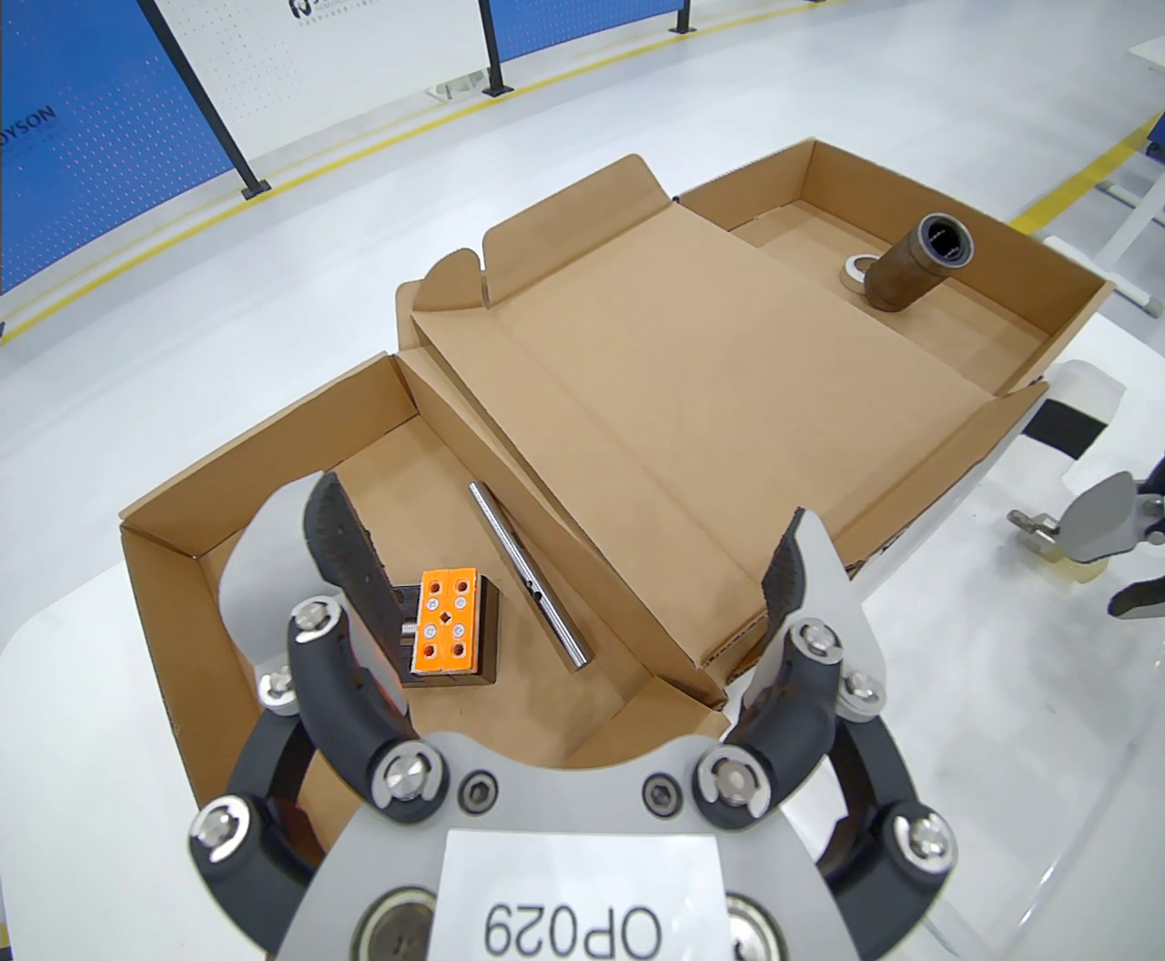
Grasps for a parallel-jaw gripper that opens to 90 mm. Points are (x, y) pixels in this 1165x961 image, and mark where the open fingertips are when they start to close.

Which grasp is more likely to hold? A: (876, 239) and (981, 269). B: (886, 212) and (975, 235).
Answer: A

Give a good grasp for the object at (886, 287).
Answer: [[889, 241], [966, 282]]

